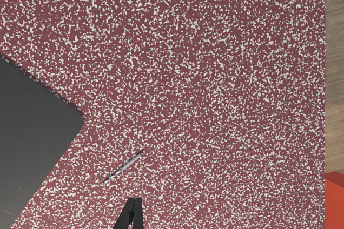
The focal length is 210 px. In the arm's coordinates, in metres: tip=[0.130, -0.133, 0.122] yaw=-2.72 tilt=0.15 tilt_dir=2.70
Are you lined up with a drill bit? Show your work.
Drill bit: pixel (122, 168)
Where the gripper would land: (134, 167)
Offset right in the picture ≈ -0.013 m
Offset up in the picture ≈ -0.001 m
Picture right, in the arm's axes = (cos(yaw), sin(yaw)) = (cos(-2.72), sin(-2.72)) = (-0.912, -0.409)
Picture up, in the arm's axes = (-sin(yaw), cos(yaw)) = (0.409, -0.912)
Move = offset right × picture right + offset up × picture up = -0.013 × (-0.912, -0.409) + (-0.001) × (0.409, -0.912) = (0.011, 0.006) m
New position = tip + move = (0.130, -0.133) + (0.011, 0.006) = (0.141, -0.127) m
Length of the move = √(0.011² + 0.006²) = 0.013 m
Lined up (within 0.02 m)? 0.013 < 0.02, so yes
